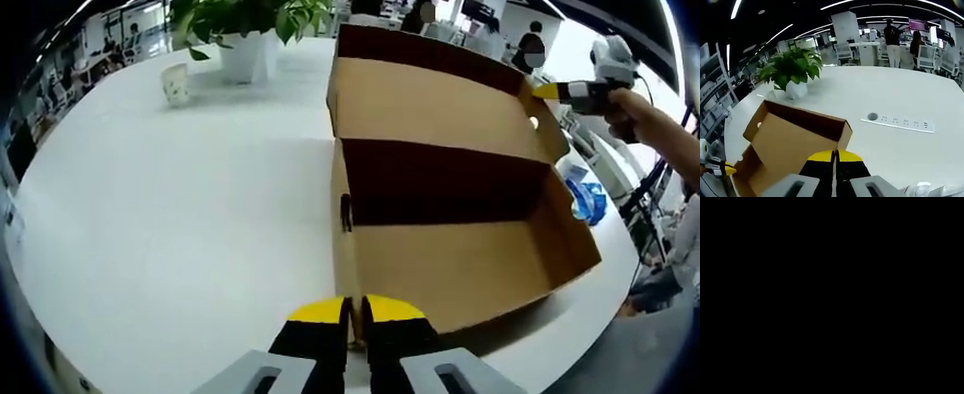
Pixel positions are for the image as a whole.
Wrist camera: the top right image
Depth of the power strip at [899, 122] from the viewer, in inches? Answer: 11.9
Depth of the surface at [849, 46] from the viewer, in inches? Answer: 109.7
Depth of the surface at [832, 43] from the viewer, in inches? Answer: 200.3
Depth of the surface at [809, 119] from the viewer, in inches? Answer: 7.4
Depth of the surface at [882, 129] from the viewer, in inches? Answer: 12.0
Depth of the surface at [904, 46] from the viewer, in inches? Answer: 73.8
